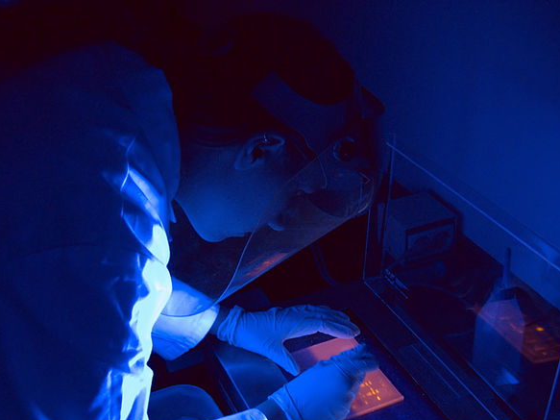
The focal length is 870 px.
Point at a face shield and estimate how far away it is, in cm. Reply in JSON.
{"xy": [293, 202], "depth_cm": 90.8}
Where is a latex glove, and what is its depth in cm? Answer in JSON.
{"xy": [281, 330], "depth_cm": 113.8}
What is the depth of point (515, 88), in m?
1.141
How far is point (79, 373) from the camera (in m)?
0.786
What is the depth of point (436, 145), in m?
1.342
